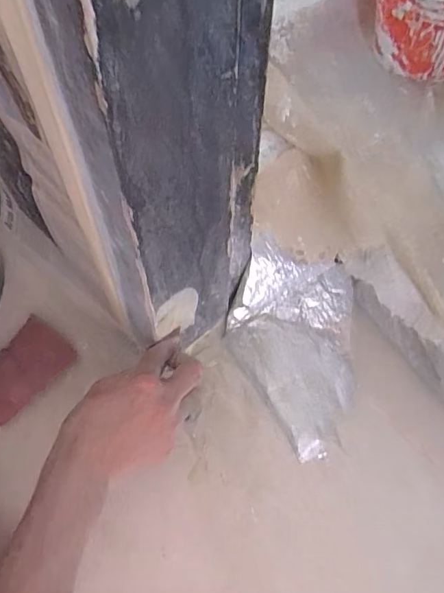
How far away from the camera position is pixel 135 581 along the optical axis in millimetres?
403

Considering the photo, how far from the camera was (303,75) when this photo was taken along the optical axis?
0.73m

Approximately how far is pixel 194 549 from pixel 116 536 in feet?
0.23

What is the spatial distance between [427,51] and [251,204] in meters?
0.53

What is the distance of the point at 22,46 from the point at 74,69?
0.164ft

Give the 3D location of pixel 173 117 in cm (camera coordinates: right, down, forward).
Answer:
(-2.8, -10.1, 24.6)

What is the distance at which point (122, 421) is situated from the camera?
345 mm

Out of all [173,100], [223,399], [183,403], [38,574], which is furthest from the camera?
[223,399]

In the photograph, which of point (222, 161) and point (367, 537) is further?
point (367, 537)

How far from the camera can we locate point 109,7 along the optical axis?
0.18 meters

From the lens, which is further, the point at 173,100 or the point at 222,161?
the point at 222,161

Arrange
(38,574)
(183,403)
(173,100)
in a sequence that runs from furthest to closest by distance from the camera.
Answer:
(183,403), (38,574), (173,100)

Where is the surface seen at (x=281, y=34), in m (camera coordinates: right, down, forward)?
(0.100, -0.446, 0.742)

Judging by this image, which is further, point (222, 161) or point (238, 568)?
point (238, 568)

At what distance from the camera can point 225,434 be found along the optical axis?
0.45m

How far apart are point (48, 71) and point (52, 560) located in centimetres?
29.1

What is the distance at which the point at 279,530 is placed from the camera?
0.41 meters

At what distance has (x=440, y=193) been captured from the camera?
0.64m

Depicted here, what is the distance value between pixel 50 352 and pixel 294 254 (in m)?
0.28

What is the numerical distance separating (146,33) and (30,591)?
0.32m

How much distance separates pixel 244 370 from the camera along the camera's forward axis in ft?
1.57

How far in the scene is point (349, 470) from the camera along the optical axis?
0.44 meters

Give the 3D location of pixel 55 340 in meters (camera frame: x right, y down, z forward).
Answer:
(-0.176, 0.045, 0.473)
